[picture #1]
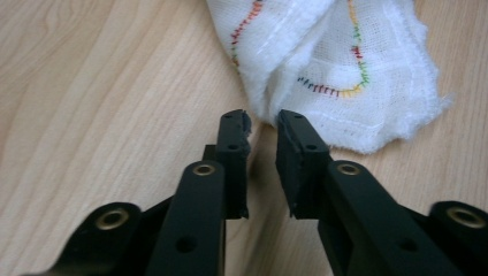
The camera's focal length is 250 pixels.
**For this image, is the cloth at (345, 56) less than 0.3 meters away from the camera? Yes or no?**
Yes.

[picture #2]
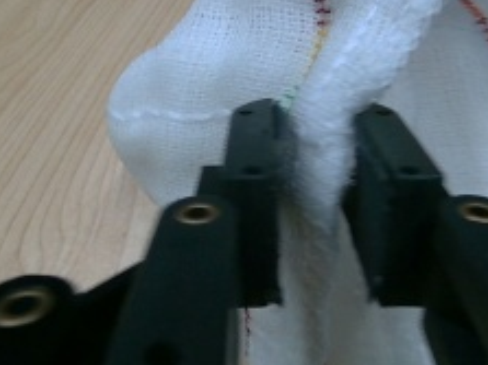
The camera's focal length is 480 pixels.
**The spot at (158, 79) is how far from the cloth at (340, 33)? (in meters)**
0.056 meters.

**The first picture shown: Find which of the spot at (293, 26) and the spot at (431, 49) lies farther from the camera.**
The spot at (431, 49).

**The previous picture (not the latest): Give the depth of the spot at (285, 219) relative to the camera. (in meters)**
0.102 meters.

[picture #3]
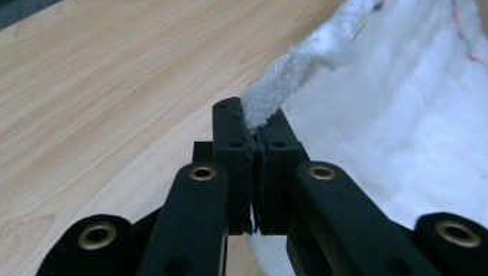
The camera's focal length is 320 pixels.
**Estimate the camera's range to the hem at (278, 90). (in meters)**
0.097 meters.

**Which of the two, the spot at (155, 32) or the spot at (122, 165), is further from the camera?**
The spot at (155, 32).

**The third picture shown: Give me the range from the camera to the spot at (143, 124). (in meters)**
0.217 meters.

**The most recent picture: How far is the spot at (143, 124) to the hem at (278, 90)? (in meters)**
0.145 meters.

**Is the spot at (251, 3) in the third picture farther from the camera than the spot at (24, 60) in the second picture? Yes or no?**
Yes.

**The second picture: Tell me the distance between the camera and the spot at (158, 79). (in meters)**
0.130 meters.

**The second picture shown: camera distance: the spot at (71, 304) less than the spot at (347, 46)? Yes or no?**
Yes.

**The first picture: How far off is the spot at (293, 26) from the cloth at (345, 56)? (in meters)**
0.039 meters.

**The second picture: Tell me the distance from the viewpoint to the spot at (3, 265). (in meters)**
0.172 meters.

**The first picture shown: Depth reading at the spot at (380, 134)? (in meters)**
0.109 meters.

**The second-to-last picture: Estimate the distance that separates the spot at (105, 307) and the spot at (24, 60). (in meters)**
0.183 meters.

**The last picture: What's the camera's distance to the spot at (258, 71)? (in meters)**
0.254 meters.

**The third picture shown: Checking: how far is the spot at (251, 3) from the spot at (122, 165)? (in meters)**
0.202 meters.

